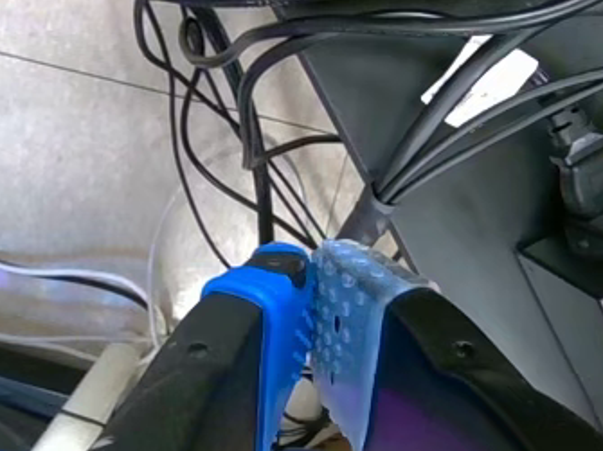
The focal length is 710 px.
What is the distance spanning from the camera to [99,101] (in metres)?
0.87

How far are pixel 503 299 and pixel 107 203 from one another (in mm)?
721

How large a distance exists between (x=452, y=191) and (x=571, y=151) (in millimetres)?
41

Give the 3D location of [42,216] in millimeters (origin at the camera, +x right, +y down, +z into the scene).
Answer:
(-339, -12, 905)

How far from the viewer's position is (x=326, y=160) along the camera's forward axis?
89.6 centimetres

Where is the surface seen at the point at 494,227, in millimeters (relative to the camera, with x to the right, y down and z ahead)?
(68, 1, 257)

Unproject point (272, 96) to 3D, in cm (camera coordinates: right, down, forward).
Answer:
(-3.6, -15.9, 87.5)

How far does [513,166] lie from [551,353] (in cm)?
7.1

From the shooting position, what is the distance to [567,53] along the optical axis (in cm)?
24.2

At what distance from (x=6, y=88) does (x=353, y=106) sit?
2.454ft

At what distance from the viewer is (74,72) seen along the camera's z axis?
0.87 m

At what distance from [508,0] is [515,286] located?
9.9cm

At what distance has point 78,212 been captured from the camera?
2.968 ft

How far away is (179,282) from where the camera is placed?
3.051ft

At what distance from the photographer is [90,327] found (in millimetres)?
941

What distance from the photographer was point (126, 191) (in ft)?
2.95

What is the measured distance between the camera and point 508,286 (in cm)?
26.0

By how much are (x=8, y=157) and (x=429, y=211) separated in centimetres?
76.5
